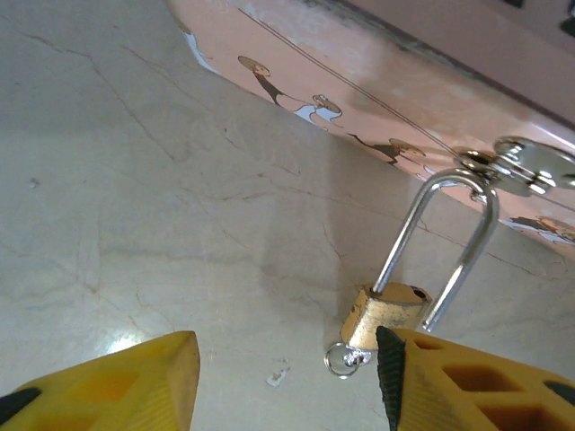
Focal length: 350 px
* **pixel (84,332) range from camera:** 6.1 inches
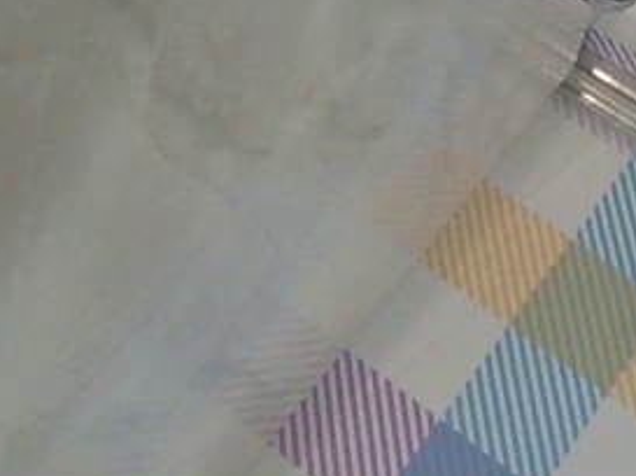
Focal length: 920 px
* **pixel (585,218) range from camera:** 27.6 inches
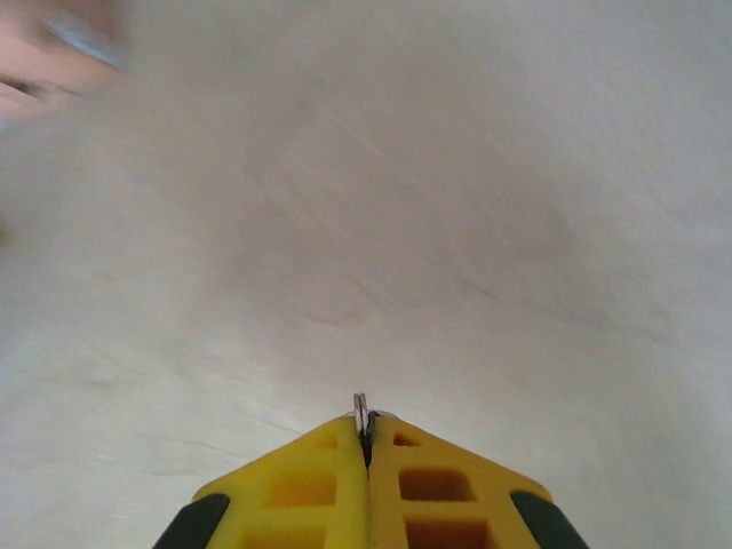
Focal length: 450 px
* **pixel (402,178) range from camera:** 6.4 inches
